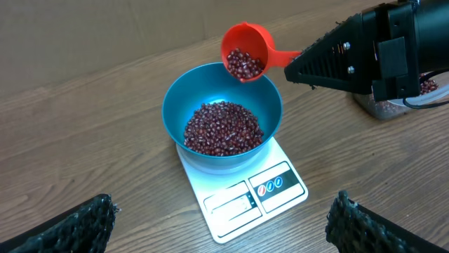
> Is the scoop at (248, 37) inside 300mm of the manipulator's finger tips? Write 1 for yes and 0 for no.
1
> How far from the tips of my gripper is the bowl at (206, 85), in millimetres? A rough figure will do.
304mm from the fingertips.
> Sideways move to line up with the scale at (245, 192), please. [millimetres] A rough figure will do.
For the scale at (245, 192): 30mm to the right.
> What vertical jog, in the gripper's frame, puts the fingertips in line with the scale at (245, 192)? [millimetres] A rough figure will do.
Shift 159mm down.
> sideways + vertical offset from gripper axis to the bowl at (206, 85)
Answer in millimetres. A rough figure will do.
It's 31mm to the left and 33mm down in the gripper's frame.
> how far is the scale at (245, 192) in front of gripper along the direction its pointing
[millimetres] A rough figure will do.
Approximately 184mm.
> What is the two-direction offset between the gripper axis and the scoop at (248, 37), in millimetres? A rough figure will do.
Move 28mm to the right and 48mm up.
